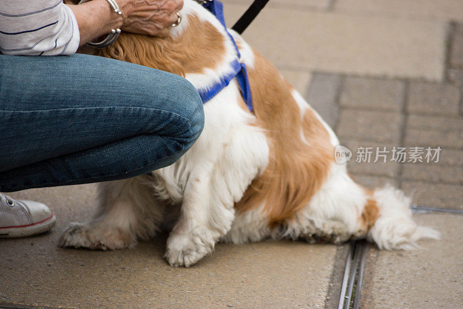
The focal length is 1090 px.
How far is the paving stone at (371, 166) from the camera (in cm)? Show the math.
Edge pixels: (347, 163), (399, 166)
Physical span ~ 33.2 cm
Apparent span = sqrt((399 - 347)**2 + (166 - 163)**2) = 52 px
Depth = focal length * physical span / apparent span = 1090 * 33.2 / 52 = 695.9 cm
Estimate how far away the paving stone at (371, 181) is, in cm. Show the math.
Edge pixels: (353, 180), (397, 183)
Physical span ~ 26.5 cm
Apparent span = sqrt((397 - 353)**2 + (183 - 180)**2) = 44 px
Depth = focal length * physical span / apparent span = 1090 * 26.5 / 44 = 656.5 cm
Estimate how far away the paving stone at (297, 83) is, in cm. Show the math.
Edge pixels: (280, 70), (305, 93)
Physical span ~ 29.0 cm
Apparent span = sqrt((305 - 280)**2 + (93 - 70)**2) = 34 px
Depth = focal length * physical span / apparent span = 1090 * 29.0 / 34 = 929.7 cm
